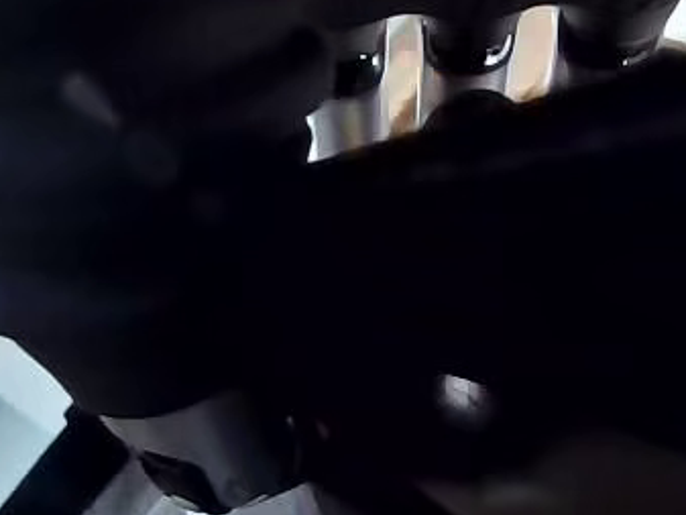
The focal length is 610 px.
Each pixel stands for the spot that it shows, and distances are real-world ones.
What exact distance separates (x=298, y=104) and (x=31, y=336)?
0.126 feet

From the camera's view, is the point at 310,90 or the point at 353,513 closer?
the point at 310,90

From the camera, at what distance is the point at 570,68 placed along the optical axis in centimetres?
12.0

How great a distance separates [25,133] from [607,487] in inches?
3.36

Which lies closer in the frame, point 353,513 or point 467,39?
point 353,513

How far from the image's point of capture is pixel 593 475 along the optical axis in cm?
8.9

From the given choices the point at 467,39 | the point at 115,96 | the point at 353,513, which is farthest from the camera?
the point at 467,39

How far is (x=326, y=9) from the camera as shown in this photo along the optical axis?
6.6 cm

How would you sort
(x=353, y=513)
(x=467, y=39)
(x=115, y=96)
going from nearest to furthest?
1. (x=115, y=96)
2. (x=353, y=513)
3. (x=467, y=39)

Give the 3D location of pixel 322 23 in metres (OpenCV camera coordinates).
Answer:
(-0.002, -0.023, 0.066)

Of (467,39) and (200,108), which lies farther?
(467,39)

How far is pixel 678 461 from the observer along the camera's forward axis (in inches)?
3.21

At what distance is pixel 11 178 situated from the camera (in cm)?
5.8

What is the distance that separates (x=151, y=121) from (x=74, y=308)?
0.022m

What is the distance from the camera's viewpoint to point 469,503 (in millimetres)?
100

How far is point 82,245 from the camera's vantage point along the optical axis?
0.062 meters

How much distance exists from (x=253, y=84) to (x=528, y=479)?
0.073 meters

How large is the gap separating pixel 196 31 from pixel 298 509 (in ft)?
0.328

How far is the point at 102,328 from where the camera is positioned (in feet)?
0.217

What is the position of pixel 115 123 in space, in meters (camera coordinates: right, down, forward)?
(-0.020, -0.011, 0.056)

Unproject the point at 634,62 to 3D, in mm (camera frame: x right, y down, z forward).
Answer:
(50, -33, 111)

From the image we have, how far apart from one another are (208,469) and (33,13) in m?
0.059

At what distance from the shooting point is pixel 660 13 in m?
0.099
